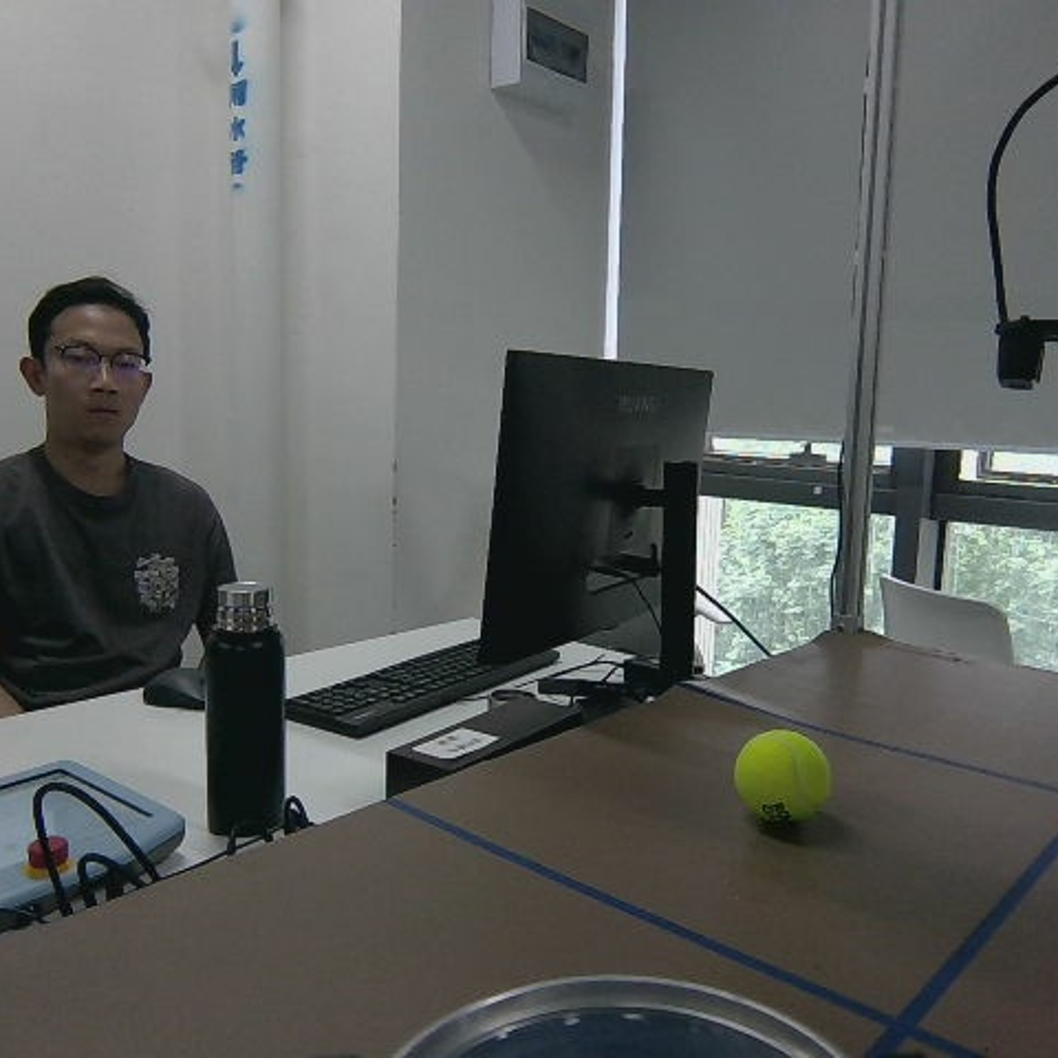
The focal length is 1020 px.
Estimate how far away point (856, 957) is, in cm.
57.5
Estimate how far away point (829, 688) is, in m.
1.090
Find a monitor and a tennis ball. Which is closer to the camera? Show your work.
Monitor: at (591, 428), depth ≈ 112.0 cm
Tennis ball: at (781, 770), depth ≈ 73.6 cm
Comparison: 73.6 < 112.0
Closer to the camera: tennis ball
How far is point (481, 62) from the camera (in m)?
2.537
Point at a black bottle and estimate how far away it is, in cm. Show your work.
Position in the image: (243, 649)
Opposite edges: (244, 583), (244, 834)
Span in pixels = 834 − 583 = 251 px
Physical span ≈ 22.8 cm
Distance = focal length × physical span / span in pixels = 1020 × 22.8 / 251 = 92.7 cm
